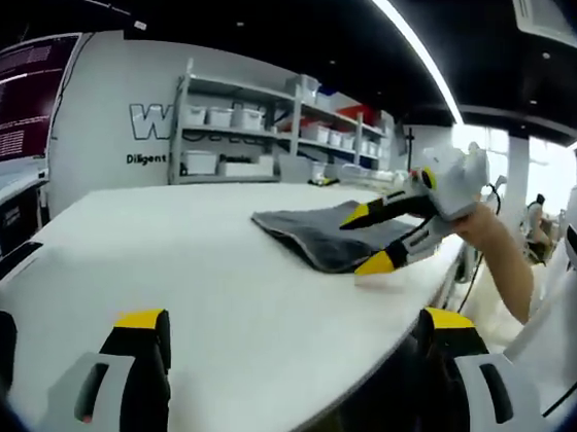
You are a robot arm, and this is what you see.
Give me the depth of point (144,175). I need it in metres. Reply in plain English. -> Point (144,175) sits about 2.25 meters away.
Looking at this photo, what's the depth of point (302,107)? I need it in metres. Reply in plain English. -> It's roughly 3.10 meters from the lens.
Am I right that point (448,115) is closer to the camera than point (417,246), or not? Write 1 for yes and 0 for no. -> 0
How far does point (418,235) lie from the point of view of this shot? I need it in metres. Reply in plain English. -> Roughly 0.23 meters.
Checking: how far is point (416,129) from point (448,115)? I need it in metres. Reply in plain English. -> Best guess: 1.24 meters.
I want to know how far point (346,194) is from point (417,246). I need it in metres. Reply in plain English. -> Estimated: 0.95 meters.
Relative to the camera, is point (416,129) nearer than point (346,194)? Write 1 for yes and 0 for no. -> 0
